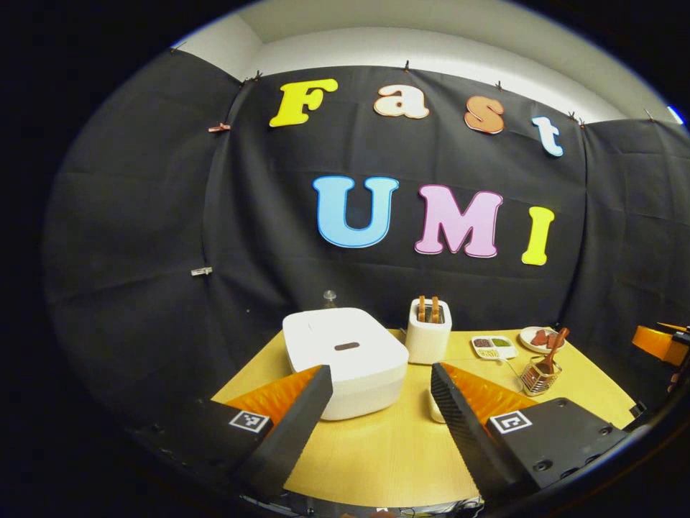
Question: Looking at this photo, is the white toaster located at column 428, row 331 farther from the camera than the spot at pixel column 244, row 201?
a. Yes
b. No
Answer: b. No

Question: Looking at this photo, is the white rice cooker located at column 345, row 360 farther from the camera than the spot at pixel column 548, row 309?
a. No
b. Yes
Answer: a. No

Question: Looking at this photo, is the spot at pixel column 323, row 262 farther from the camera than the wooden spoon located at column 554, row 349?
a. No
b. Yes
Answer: b. Yes

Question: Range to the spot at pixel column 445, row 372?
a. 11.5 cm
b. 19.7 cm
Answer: a. 11.5 cm

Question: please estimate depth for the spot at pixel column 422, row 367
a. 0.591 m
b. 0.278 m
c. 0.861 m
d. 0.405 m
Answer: a. 0.591 m

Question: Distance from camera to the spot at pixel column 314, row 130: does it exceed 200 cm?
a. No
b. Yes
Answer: a. No

